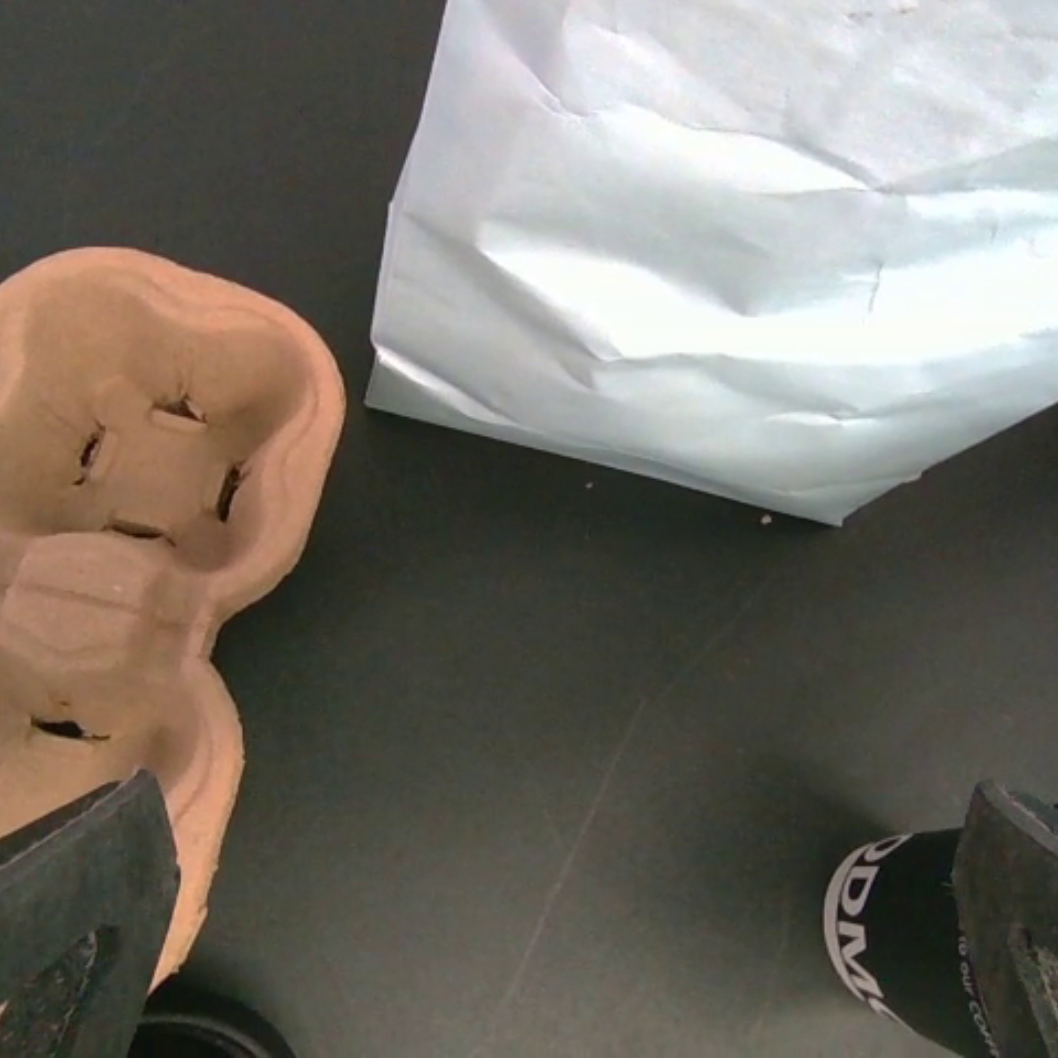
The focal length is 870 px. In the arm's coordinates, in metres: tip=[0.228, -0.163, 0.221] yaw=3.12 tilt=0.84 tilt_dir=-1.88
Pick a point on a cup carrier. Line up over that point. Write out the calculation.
Cup carrier: pixel (98, 505)
Spot straight below the gripper: (378, 842)
Gap right in the picture ≈ -0.099 m
Gap up in the picture ≈ 0.101 m
Picture right, in the arm's axes = (cos(yaw), sin(yaw)) = (cos(3.12), sin(3.12)) = (-1.000, 0.022)
Picture up, in the arm's axes = (-sin(yaw), cos(yaw)) = (-0.022, -1.000)
Move = gap right × picture right + gap up × picture up = -0.099 × (-1.000, 0.022) + 0.101 × (-0.022, -1.000) = (0.097, -0.103) m
Target = tip + move = (0.228, -0.163) + (0.097, -0.103) = (0.325, -0.266) m
Length of the move = √(0.097² + (-0.103)²) = 0.141 m
Lined up to begin with (within 0.02 m)? 0.141 ≥ 0.02, so no
